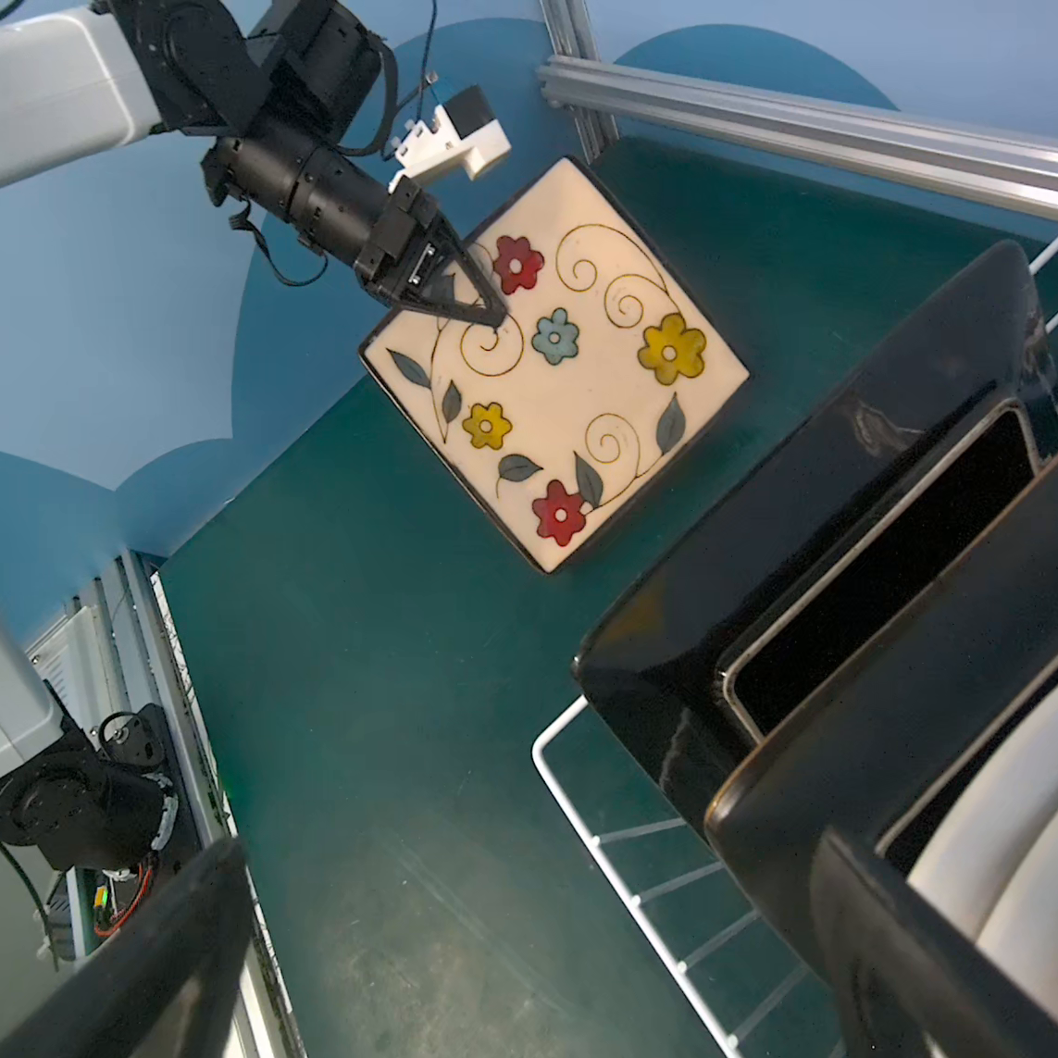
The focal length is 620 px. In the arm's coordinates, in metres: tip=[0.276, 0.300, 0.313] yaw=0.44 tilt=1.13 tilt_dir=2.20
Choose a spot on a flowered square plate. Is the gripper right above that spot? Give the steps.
Flowered square plate: pixel (558, 406)
Going straight down, the gripper lands at: (722, 945)
Error right in the image ~ -0.048 m
Error up in the image ~ 0.306 m
Image right, in the arm's axes = (cos(yaw), sin(yaw)) = (cos(0.44), sin(0.44)) = (0.905, 0.426)
Image up, in the arm's axes = (-sin(yaw), cos(yaw)) = (-0.426, 0.905)
Move = error right * image right + error up * image up = -0.048 * (0.905, 0.426) + 0.306 * (-0.426, 0.905) = (-0.174, 0.256) m
Goal = tip + move = (0.276, 0.300) + (-0.174, 0.256) = (0.102, 0.556) m
Distance to move = sqrt((-0.174)**2 + 0.256**2) = 0.310 m
Lined up (within 0.02 m)? 0.310 >= 0.02, so no
